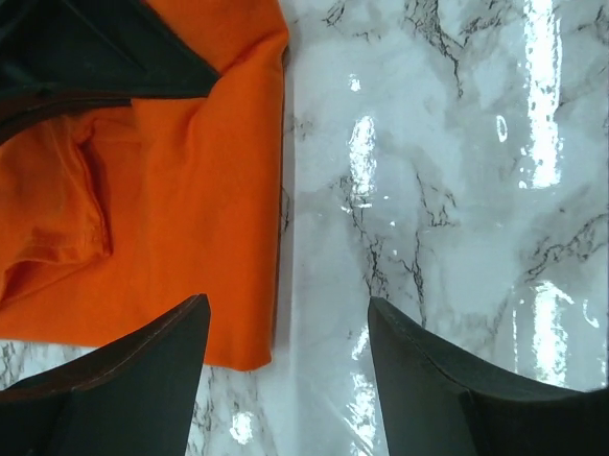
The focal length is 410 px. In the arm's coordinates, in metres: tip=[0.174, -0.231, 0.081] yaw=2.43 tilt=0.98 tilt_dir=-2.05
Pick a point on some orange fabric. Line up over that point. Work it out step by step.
Orange fabric: at (108, 214)
Going straight down, the gripper lands at: (332, 299)
Error right in the picture ≈ -0.136 m
Error up in the picture ≈ 0.050 m
Picture right, in the arm's axes = (cos(yaw), sin(yaw)) = (cos(2.43), sin(2.43)) = (-0.757, 0.653)
Picture up, in the arm's axes = (-sin(yaw), cos(yaw)) = (-0.653, -0.757)
Move = error right × picture right + error up × picture up = -0.136 × (-0.757, 0.653) + 0.050 × (-0.653, -0.757) = (0.070, -0.127) m
Target = tip + move = (0.174, -0.231) + (0.070, -0.127) = (0.244, -0.358) m
Length of the move = √(0.070² + (-0.127)²) = 0.145 m
Lined up before the move (within 0.02 m)? 0.145 ≥ 0.02, so no
